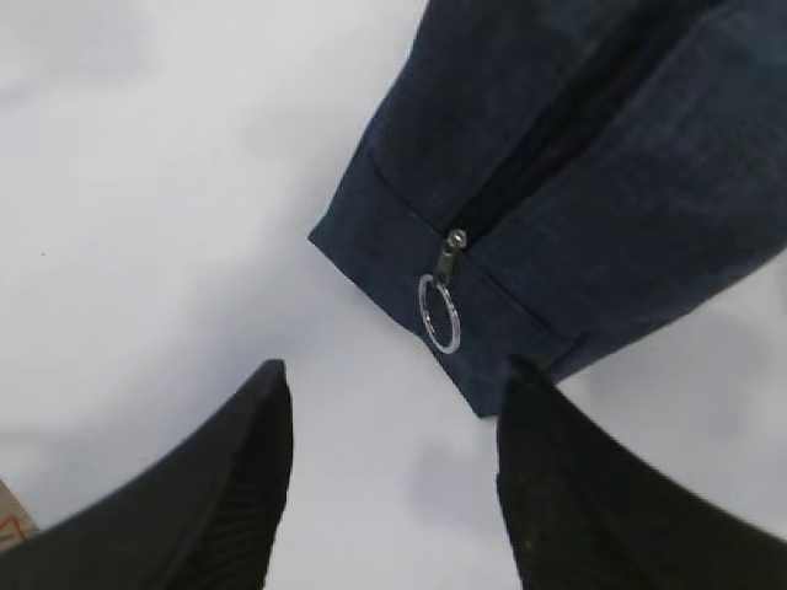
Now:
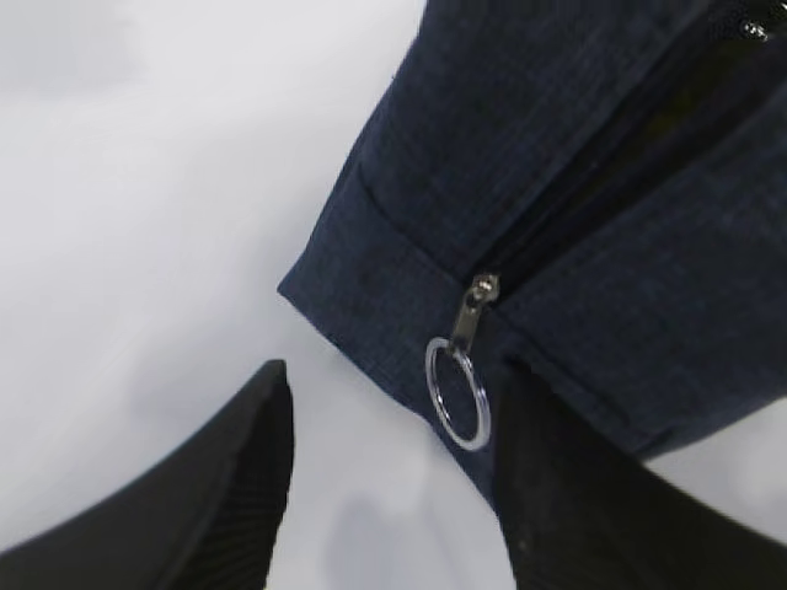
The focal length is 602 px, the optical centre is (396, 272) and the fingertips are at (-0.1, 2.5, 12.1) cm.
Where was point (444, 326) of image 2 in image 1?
[430, 265]
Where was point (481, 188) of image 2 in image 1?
[453, 170]
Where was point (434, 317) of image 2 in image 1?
[423, 259]
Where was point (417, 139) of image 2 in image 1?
[410, 136]
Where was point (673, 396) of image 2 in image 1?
[581, 312]
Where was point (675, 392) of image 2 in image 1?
[582, 309]
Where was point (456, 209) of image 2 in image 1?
[437, 183]
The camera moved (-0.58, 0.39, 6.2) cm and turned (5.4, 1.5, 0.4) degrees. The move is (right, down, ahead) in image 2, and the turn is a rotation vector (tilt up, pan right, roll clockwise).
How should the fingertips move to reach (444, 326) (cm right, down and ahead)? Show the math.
In image 1: (430, 265)
Lens distortion: small
Without the rotation = (430, 265) rotated by (-5.4, -1.5, -0.4) degrees = (414, 322)
Disparity in x = 414 - 444 = -30 px
Pixels from centre = 414 - 396 = 18 px
Depth = (focal length * move right - pixels from centre * move ahead) / disparity = (602 * (-0.58) - 18 * 6.2) / (-30) = (-349.16 - 111.6) / (-30) = -460.76 / (-30) = 15.4 cm
Right of the camera = (x - centre x) * depth / focal length = (444 - 396) * 15.4 / 602 = 1.2 cm
Down from the camera = (y - centre y) * depth / focal length = (326 - 272) * 15.4 / 602 = 1.4 cm
From the fingertips = (right, down, depth) - fingertips = (1.2, 1.4, 15.4) - (-0.1, 2.5, 12.1) = (1.3, -1.1, 3.3) cm
Between the fingers? no
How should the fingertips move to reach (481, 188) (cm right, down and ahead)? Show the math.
In image 1: (453, 170)
Lens distortion: small
Without the rotation = (453, 170) rotated by (-5.4, -1.5, -0.4) degrees = (436, 227)
Disparity in x = 436 - 481 = -45 px
Pixels from centre = 436 - 396 = 40 px
Depth = (focal length * move right - pixels from centre * move ahead) / disparity = (602 * (-0.58) - 40 * 6.2) / (-45) = (-349.16 - 248) / (-45) = -597.16 / (-45) = 13.3 cm
Right of the camera = (x - centre x) * depth / focal length = (481 - 396) * 13.3 / 602 = 1.9 cm
Down from the camera = (y - centre y) * depth / focal length = (188 - 272) * 13.3 / 602 = -1.9 cm
From the fingertips = (right, down, depth) - fingertips = (1.9, -1.9, 13.3) - (-0.1, 2.5, 12.1) = (2.0, -4.4, 1.2) cm
Between the fingers? no
